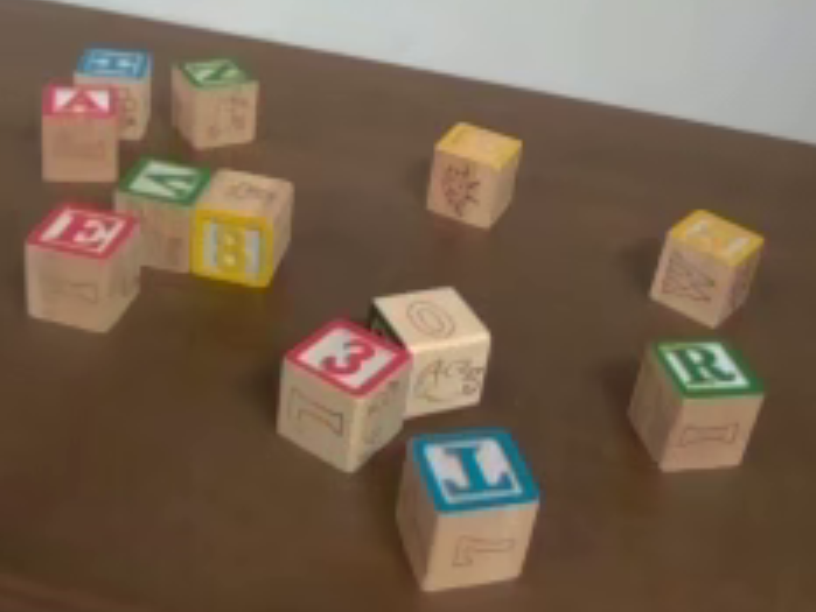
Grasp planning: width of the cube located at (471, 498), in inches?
roughly 1.5 inches

